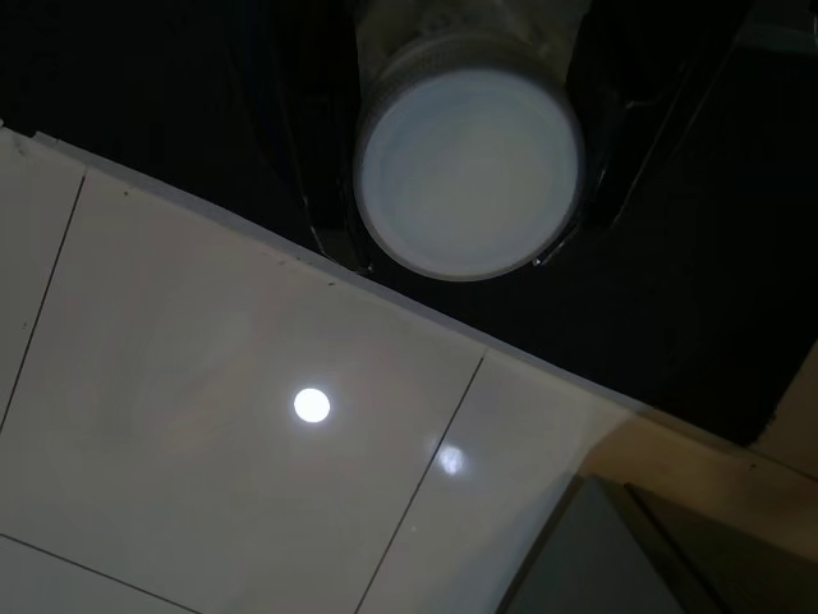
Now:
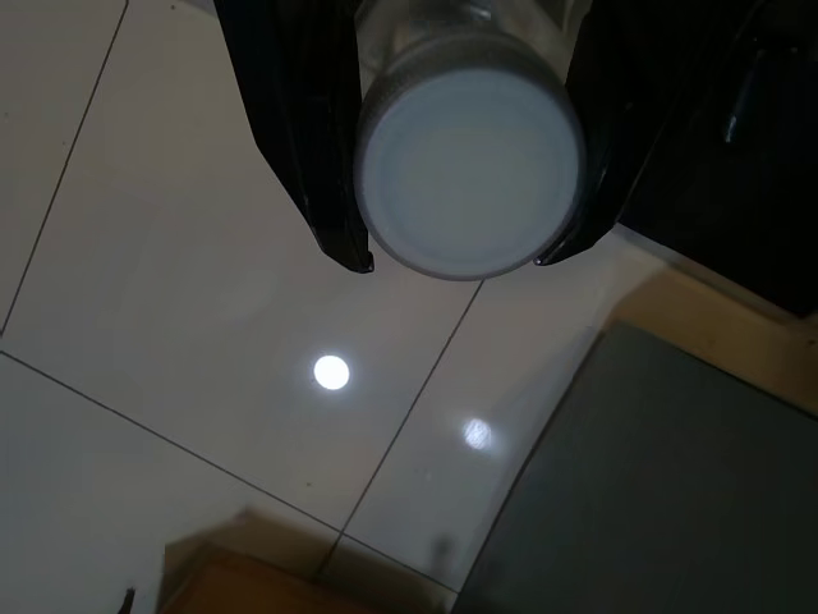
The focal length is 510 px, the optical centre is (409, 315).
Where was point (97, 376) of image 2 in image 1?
[79, 535]
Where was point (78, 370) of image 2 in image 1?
[59, 530]
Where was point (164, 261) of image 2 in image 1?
[137, 425]
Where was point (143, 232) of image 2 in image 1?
[115, 399]
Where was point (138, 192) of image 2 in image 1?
[106, 363]
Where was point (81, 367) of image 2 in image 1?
[62, 528]
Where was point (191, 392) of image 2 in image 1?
[174, 544]
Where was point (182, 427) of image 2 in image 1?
[168, 577]
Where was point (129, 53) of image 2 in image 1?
[87, 238]
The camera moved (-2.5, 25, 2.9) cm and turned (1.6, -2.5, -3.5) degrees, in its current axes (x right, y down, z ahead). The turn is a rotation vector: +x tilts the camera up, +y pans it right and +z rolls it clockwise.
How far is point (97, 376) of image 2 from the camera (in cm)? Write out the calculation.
In image 1: (79, 535)
Lens distortion: small
Without the rotation = (79, 535) rotated by (-1.6, 2.5, 3.5) degrees = (93, 526)
Disparity in y = 526 - 376 = 150 px
Pixels from centre = 526 - 315 = 211 px
Depth = (focal length × move down - pixels from centre × move ahead) / disparity = (510 × 25 - 211 × 2.9) / 150 = (12750 - 611.9) / 150 = 12138.1 / 150 = 80.9 cm
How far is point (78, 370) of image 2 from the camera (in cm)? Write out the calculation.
In image 1: (59, 530)
Lens distortion: small
Without the rotation = (59, 530) rotated by (-1.6, 2.5, 3.5) degrees = (75, 520)
Disparity in y = 520 - 370 = 150 px
Pixels from centre = 520 - 315 = 205 px
Depth = (focal length × move down - pixels from centre × move ahead) / disparity = (510 × 25 - 205 × 2.9) / 150 = (12750 - 594.5) / 150 = 12155.5 / 150 = 81.0 cm
